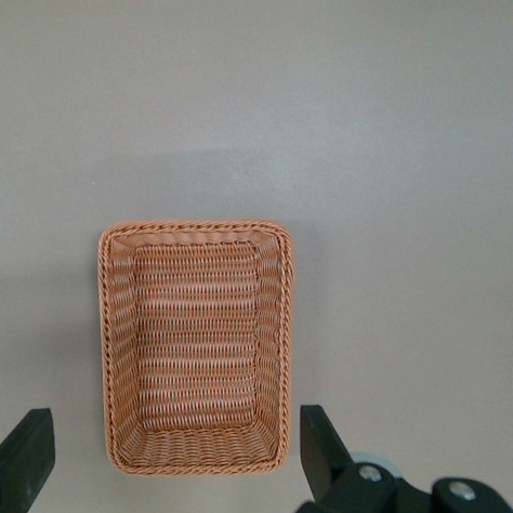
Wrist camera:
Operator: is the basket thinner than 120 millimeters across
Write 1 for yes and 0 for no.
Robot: 0
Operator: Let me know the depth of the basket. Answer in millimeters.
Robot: Approximately 569 millimeters
